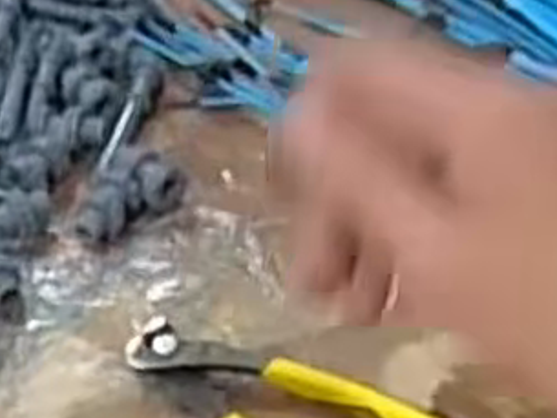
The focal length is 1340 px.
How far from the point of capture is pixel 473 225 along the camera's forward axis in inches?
12.46

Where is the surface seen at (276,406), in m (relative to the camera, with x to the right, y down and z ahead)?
(-0.001, 0.084, 0.566)

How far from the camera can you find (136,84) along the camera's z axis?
731 millimetres

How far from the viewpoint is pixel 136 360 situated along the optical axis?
572 mm

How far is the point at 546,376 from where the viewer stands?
0.32 metres

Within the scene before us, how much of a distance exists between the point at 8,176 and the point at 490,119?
1.328 feet

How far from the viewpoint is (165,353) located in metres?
0.57

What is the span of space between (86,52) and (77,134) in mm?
64

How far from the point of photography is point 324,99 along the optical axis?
34.3 cm

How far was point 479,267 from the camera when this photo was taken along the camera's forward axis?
1.039ft

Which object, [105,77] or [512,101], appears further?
[105,77]

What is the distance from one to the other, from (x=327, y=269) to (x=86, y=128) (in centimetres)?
37.0

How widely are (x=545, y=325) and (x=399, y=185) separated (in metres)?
0.05

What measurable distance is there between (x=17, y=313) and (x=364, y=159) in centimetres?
31.6

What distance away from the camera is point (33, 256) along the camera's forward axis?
25.12 inches

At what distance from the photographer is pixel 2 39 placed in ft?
2.45

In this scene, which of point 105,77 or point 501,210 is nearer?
point 501,210

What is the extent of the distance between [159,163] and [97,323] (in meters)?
0.10

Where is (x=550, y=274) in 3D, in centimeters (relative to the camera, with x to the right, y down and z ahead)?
(6.2, 1.5, 30.9)

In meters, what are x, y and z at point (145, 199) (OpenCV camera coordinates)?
(-0.065, -0.004, 0.658)
